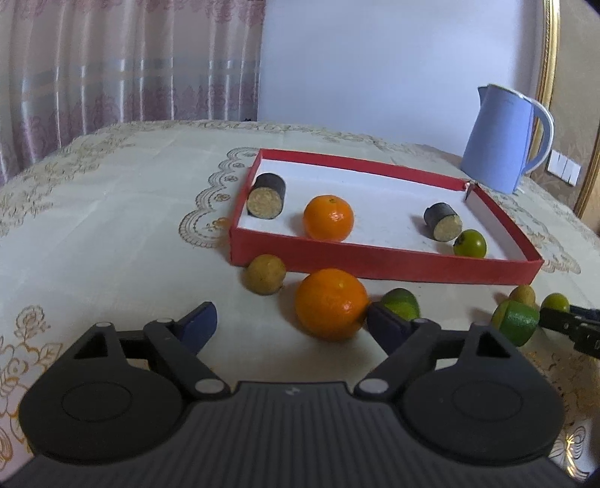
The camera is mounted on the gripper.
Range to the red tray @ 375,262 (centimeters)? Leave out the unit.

19.9

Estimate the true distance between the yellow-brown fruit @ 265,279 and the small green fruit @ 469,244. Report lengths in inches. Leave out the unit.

7.4

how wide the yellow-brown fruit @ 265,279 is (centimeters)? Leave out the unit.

2.9

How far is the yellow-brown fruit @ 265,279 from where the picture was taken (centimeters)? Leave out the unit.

17.7

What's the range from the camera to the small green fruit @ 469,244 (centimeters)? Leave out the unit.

22.3

